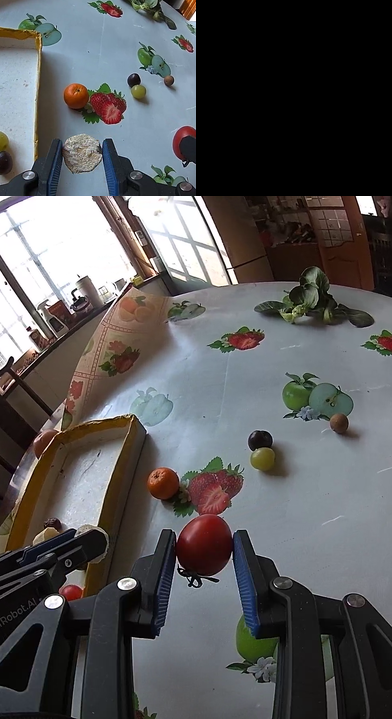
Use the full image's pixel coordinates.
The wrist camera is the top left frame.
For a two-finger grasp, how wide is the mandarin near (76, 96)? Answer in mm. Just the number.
34
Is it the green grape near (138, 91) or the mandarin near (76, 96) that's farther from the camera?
green grape
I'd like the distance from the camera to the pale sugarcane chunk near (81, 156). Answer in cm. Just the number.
11.8
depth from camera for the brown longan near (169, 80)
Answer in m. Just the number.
0.306
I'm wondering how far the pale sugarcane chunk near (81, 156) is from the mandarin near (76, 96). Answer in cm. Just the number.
11.4
